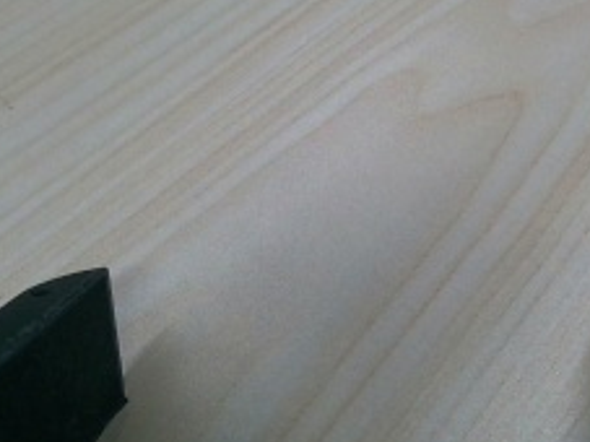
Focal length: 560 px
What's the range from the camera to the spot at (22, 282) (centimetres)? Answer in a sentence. In camera coordinates, the spot at (22, 282) has a depth of 11.0 centimetres.
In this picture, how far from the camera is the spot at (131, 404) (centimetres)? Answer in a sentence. Relative to the camera, the spot at (131, 404) sits at a depth of 9.7 centimetres.
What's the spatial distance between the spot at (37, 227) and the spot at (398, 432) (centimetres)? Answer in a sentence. As the crow flies, the spot at (37, 227) to the spot at (398, 432) is 8.0 centimetres.
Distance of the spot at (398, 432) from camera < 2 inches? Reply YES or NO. NO.
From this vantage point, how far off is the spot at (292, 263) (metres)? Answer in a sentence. The depth of the spot at (292, 263) is 0.108 metres.
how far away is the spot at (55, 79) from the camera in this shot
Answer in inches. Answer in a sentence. Seen from the camera, the spot at (55, 79) lies at a depth of 5.4 inches.
